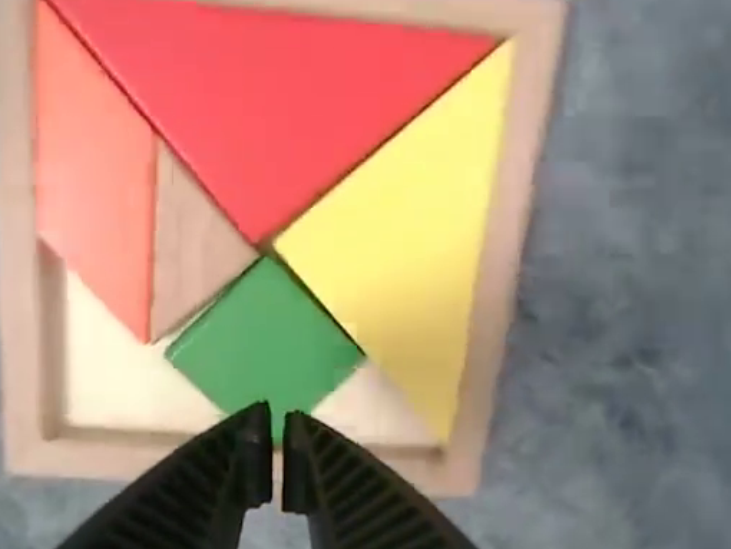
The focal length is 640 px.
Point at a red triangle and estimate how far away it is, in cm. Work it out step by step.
Location: (261, 108)
Opposite edges: (243, 237), (270, 10)
Apparent size = √((270 - 243)² + (237 - 10)²) = 229 px
Real size ≈ 4.8 cm
Depth = focal length · real size / apparent size = 640 · 4.8 / 229 = 13.4 cm
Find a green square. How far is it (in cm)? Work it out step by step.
Location: (265, 339)
Opposite edges: (214, 298), (317, 402)
Apparent size = √((317 - 214)² + (402 - 298)²) = 146 px
Real size ≈ 3.6 cm
Depth = focal length · real size / apparent size = 640 · 3.6 / 146 = 15.8 cm
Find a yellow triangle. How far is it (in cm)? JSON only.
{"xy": [426, 252], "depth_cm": 15.2}
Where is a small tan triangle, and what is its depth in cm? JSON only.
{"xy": [194, 242], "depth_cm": 14.8}
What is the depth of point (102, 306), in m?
0.159
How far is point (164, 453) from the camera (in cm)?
16.2
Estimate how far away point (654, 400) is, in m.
0.176
